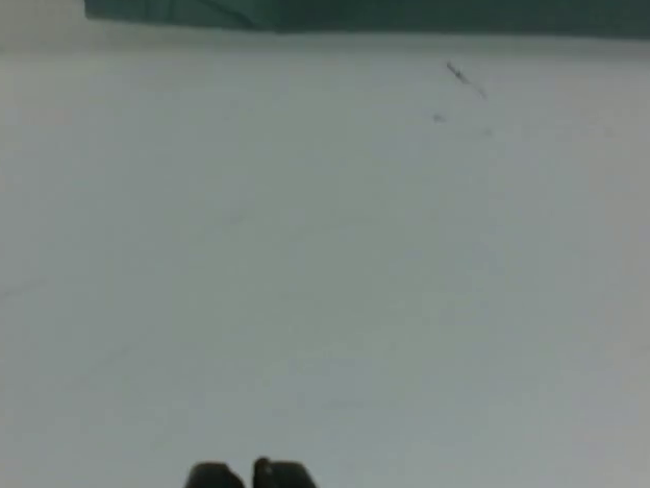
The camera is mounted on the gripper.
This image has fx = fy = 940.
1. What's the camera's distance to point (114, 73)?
~0.259 m
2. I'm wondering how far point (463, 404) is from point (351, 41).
~0.107 m
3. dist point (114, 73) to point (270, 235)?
~0.062 m
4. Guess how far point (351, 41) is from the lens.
~0.264 m
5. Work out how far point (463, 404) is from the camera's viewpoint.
~0.274 m
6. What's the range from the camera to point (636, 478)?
~0.280 m
